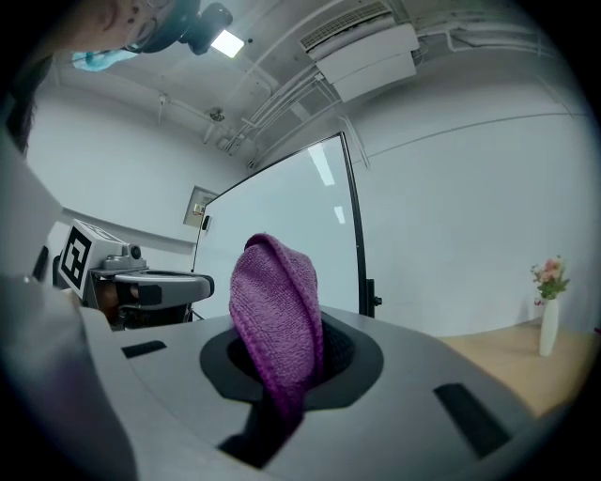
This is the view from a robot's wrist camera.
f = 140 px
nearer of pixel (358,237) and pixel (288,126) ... Pixel (358,237).
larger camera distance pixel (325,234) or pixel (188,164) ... Pixel (188,164).
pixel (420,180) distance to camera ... 78.3 centimeters.
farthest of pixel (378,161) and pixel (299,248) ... Pixel (378,161).
